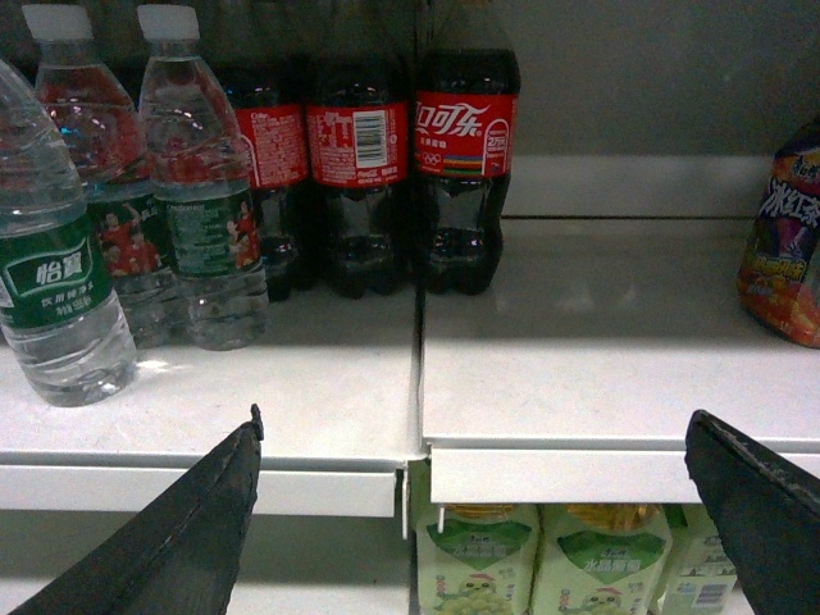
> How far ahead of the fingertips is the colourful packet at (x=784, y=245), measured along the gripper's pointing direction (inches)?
About 10.6 in
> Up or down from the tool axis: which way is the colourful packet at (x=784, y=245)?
Down
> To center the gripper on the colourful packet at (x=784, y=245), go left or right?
Right
